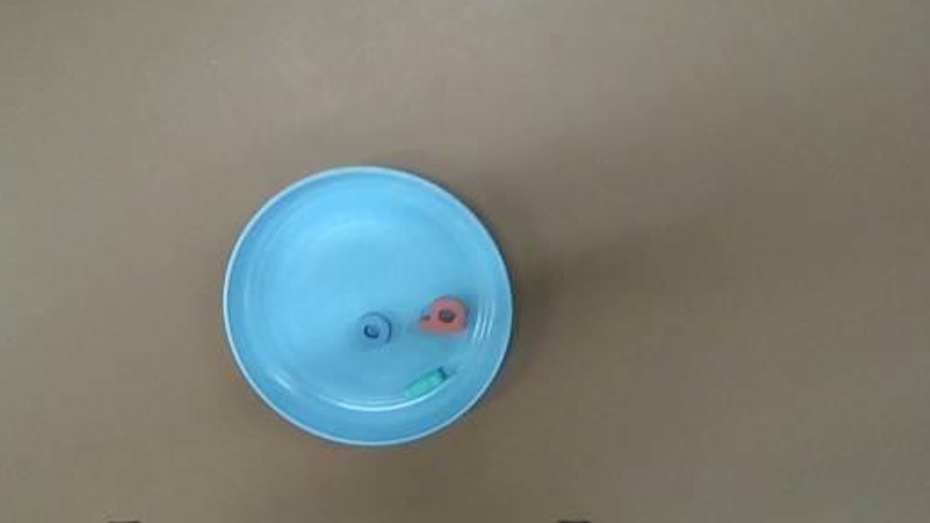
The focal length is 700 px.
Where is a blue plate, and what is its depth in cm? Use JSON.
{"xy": [345, 269], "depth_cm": 49.1}
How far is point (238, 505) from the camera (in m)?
0.544
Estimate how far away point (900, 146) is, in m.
0.452
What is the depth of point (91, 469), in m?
0.545
